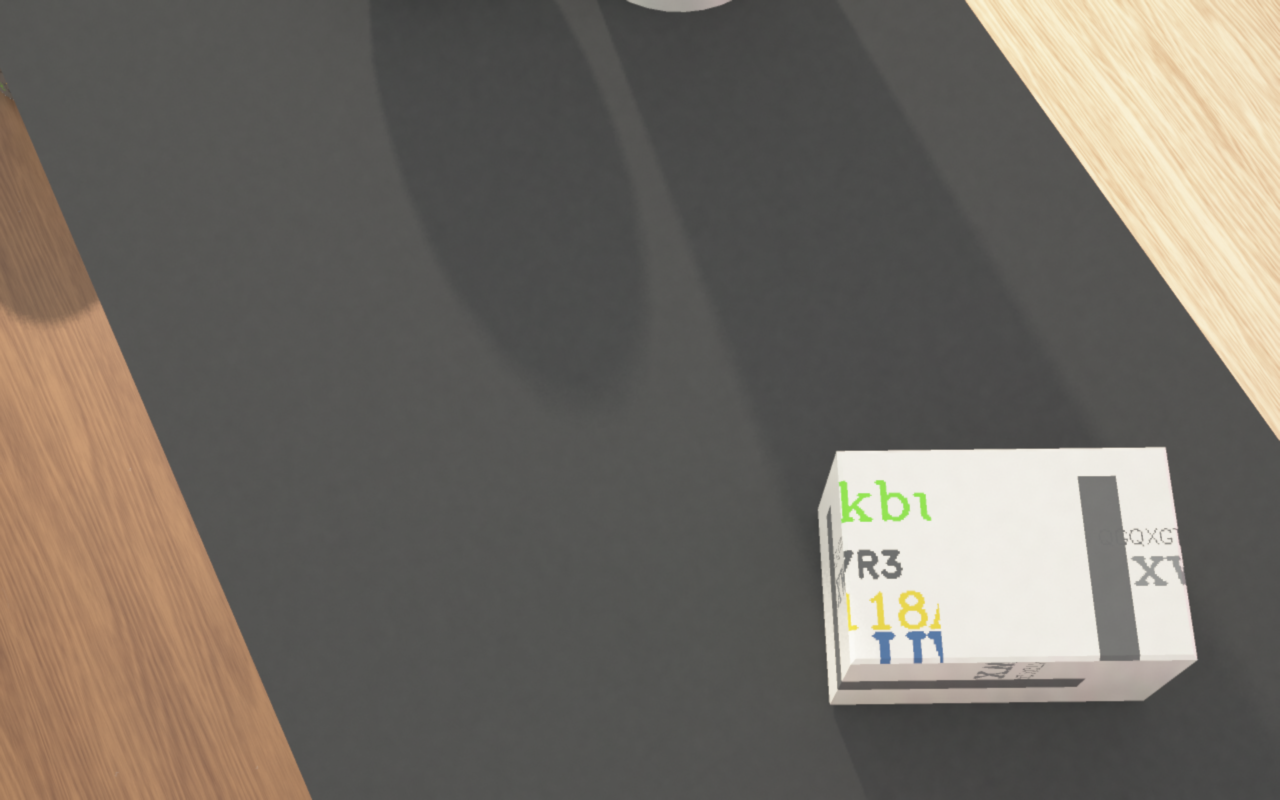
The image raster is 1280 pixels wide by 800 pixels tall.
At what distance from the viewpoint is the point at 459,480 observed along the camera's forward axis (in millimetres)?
331

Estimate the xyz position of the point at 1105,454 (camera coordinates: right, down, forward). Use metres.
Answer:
(0.086, 0.010, 0.298)

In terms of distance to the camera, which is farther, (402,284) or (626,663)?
(402,284)

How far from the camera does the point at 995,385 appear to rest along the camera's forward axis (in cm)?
34.0

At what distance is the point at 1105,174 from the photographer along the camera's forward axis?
5.549ft

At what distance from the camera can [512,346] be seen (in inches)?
13.51

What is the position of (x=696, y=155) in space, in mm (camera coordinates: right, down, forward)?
(13, -55, 362)

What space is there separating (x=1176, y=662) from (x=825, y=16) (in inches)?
6.74

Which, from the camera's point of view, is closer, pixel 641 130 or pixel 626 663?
pixel 626 663

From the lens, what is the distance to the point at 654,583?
0.32 m

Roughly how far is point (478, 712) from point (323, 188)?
123mm

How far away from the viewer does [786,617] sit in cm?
32.0

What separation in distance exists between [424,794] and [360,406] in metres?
0.08

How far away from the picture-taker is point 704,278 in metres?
0.35

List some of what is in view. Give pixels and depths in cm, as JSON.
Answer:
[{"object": "box", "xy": [1002, 576], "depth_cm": 28.8}]

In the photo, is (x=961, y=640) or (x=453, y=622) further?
(x=453, y=622)

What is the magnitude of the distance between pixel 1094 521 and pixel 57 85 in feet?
0.81

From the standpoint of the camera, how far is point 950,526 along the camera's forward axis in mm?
292
